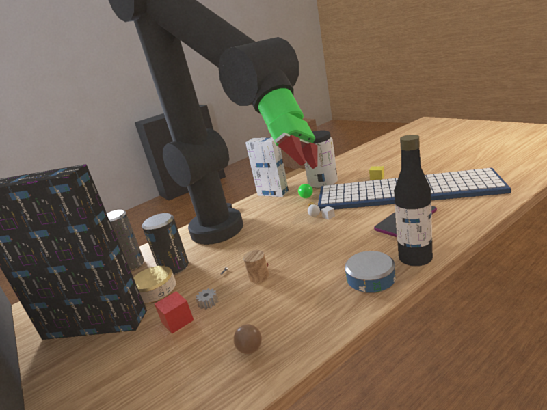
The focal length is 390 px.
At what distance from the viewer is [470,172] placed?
965 mm

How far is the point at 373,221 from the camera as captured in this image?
874 millimetres

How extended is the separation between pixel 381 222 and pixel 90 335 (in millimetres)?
615

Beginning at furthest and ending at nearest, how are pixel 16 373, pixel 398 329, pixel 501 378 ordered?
pixel 398 329 → pixel 501 378 → pixel 16 373

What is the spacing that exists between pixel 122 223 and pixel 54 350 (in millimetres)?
274

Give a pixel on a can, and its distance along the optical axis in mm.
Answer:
(165, 242), 792 mm

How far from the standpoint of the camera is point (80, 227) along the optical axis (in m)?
0.60

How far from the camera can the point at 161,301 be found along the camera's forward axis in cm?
67.6

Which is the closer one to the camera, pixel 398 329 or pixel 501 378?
pixel 501 378

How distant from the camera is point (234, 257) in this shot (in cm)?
84.5

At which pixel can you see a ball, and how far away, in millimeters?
(247, 339), 563 millimeters

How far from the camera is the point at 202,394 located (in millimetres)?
533

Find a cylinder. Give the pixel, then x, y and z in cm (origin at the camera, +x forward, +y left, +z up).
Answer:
[256, 266], at (73.0, 3.3, -11.5)

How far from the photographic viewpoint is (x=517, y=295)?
1751mm

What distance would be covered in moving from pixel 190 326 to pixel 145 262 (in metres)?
0.29

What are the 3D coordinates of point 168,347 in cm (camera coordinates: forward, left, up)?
(63.0, 17.1, -23.2)

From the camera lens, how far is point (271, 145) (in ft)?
3.39

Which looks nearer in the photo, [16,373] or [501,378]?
[16,373]

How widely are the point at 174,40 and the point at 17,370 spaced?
0.66 metres

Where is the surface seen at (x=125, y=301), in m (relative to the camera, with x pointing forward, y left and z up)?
(0.664, 0.253, -0.164)
